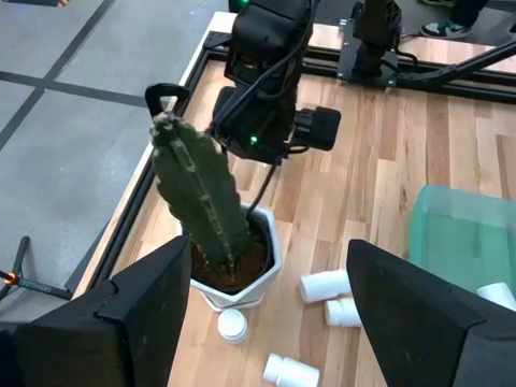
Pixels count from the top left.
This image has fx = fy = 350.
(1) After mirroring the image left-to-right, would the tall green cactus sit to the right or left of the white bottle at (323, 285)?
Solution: right
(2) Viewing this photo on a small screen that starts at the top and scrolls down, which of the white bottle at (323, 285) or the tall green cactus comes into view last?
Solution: the white bottle
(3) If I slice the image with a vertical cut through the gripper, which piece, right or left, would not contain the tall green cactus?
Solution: right
